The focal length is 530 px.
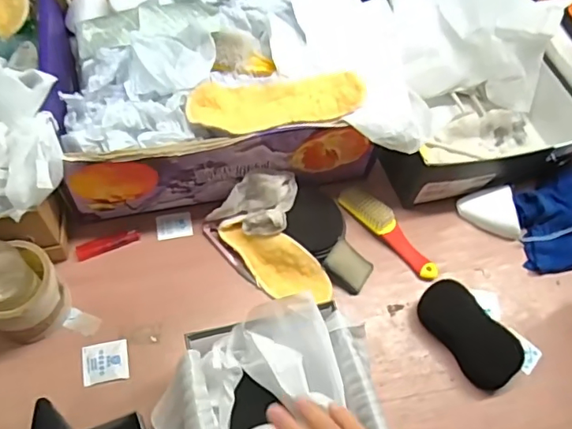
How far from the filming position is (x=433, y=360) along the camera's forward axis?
0.620 metres

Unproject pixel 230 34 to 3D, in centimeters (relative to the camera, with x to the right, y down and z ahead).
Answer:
(-6.8, -22.1, 64.5)

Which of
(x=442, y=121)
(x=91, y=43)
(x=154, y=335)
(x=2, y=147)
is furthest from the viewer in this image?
(x=442, y=121)

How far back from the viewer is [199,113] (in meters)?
0.590

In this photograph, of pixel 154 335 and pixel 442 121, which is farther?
pixel 442 121

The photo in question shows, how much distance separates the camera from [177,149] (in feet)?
1.867

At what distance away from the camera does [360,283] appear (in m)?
0.657

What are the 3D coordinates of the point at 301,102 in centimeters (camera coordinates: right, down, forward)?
(1.8, -13.0, 61.3)

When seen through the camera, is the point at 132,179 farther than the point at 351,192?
No

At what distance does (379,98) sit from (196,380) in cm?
36.9

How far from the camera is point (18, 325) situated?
53.7 centimetres

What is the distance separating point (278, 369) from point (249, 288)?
15.3 centimetres

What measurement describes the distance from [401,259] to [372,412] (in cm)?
24.0

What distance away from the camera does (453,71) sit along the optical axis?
0.770m

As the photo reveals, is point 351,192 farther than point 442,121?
No

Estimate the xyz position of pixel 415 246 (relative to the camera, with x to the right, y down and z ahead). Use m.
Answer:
(0.168, 0.042, 0.696)

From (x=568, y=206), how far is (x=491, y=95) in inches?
7.49

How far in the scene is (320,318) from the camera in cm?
51.8

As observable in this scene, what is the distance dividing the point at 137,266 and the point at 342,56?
1.167ft

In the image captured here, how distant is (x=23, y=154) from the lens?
52.9 centimetres

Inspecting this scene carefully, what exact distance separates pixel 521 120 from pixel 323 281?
40.7cm

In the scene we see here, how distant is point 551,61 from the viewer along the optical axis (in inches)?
29.14

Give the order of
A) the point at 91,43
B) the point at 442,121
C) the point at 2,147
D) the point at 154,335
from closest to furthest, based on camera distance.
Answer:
the point at 2,147 < the point at 154,335 < the point at 91,43 < the point at 442,121
